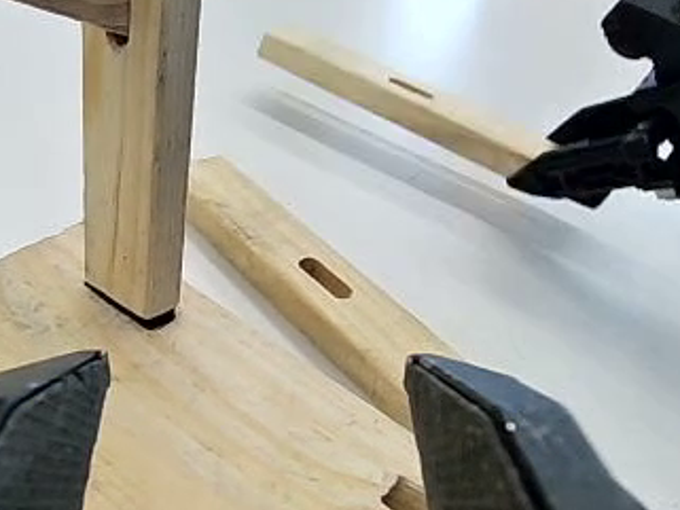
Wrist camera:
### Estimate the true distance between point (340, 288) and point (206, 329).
7 cm

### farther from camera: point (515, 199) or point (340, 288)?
Point (515, 199)

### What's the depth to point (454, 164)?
46 cm

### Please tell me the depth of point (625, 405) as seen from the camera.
30 cm

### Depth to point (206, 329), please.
24 cm

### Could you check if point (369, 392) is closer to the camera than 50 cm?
Yes

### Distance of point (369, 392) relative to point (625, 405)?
12 cm

